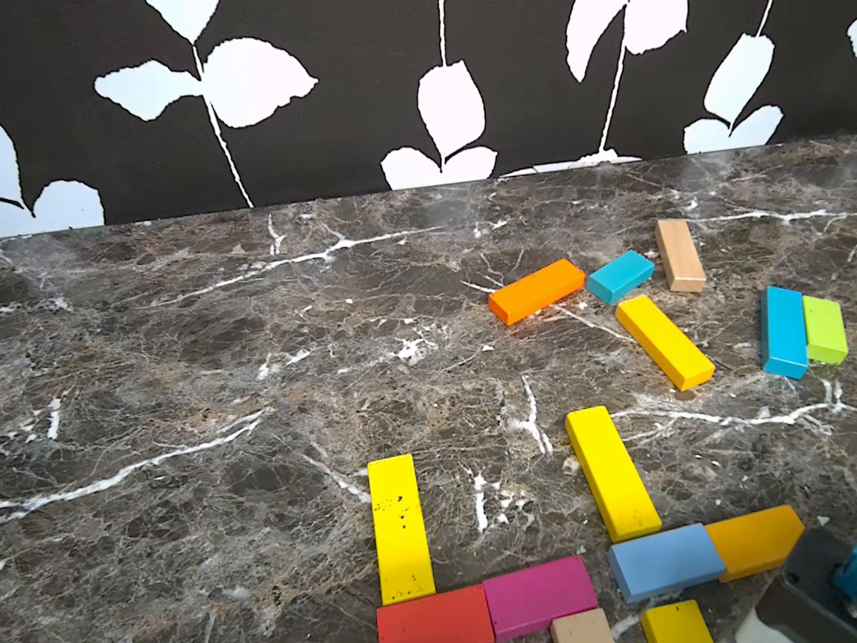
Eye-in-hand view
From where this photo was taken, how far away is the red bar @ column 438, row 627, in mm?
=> roughly 271 millimetres
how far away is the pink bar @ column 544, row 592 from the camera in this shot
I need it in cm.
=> roughly 28.4 centimetres
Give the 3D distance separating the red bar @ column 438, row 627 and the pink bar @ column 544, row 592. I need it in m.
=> roughly 0.061 metres
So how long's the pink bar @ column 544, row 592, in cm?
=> roughly 5.9 centimetres
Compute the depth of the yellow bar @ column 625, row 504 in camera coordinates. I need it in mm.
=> roughly 319 millimetres
